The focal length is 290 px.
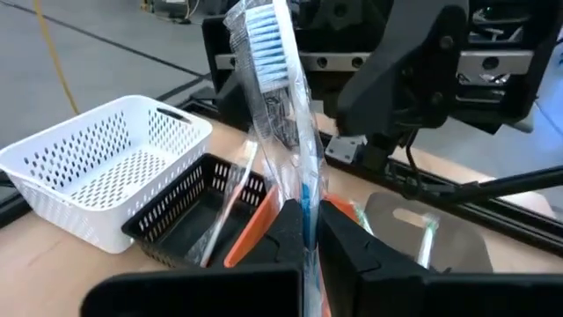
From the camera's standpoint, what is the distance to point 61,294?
0.271 meters

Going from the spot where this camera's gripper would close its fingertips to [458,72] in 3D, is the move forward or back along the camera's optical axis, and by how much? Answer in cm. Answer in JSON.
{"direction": "forward", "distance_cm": 2.9}

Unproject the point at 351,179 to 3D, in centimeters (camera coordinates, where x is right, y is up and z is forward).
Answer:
(11.8, -3.1, 49.9)

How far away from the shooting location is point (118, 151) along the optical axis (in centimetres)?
42.4

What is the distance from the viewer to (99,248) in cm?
31.3

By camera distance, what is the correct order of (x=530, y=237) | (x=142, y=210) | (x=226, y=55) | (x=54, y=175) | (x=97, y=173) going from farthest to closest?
(x=530, y=237)
(x=97, y=173)
(x=54, y=175)
(x=142, y=210)
(x=226, y=55)

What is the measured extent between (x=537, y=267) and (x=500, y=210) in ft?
0.327

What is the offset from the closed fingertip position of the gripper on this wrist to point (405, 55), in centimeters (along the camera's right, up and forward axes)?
(3.8, 6.1, 0.3)

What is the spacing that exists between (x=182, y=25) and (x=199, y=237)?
13.308 ft

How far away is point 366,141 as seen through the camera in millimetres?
509

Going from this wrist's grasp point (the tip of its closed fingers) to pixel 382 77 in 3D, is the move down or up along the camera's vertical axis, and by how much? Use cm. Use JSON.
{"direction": "up", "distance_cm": 5.0}

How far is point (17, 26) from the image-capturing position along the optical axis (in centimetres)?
275.1

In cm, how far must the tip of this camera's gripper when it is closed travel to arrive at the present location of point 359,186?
39.7

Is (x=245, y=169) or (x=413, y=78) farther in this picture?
(x=245, y=169)

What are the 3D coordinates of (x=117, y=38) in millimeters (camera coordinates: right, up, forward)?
(-1765, 1304, 2993)

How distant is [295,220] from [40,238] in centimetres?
35.8

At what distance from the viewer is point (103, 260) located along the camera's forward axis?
0.999 ft

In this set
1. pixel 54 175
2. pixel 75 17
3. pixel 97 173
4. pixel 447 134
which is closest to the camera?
pixel 54 175

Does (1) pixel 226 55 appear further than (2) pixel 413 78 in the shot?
Yes

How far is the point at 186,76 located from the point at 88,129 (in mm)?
2450

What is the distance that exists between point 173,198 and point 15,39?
3.366 meters

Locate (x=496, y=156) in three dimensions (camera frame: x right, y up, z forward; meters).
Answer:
(1.833, 0.044, 2.430)

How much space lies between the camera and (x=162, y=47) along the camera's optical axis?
9.960 feet

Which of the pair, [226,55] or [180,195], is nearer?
[226,55]

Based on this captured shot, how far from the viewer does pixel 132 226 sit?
0.943 ft

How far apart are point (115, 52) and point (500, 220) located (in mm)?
3234

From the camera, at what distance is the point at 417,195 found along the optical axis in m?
0.473
